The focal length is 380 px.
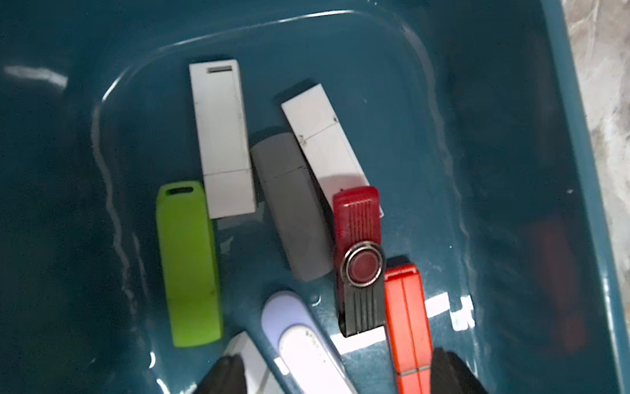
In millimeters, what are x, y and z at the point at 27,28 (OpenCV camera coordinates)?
(-79, -44, 107)

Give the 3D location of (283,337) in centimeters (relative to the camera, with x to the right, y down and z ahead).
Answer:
(-1.1, 4.9, 15.2)

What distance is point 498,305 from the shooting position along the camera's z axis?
15.0cm

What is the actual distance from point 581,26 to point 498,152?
8.7 centimetres

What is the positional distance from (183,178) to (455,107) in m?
0.109

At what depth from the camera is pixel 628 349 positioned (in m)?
0.102

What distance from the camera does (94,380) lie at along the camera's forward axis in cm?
14.1

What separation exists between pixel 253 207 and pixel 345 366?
0.240 ft

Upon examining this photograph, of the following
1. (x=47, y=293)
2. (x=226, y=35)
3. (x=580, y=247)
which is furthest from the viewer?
(x=226, y=35)

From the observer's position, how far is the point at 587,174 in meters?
0.096

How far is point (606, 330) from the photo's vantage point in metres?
0.102

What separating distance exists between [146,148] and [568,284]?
0.151 m

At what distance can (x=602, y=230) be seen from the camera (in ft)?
0.321

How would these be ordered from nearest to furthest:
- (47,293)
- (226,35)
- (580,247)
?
(580,247), (47,293), (226,35)

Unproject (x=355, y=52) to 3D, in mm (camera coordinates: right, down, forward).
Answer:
(17, -55, 150)

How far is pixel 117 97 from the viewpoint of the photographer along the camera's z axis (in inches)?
5.82

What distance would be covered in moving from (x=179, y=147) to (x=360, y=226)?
76 mm

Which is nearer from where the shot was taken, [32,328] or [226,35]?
[32,328]

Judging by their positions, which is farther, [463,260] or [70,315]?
[463,260]

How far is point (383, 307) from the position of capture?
156 mm

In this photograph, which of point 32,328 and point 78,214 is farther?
point 78,214

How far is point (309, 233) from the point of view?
0.153 metres

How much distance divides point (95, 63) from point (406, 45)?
11.7 centimetres
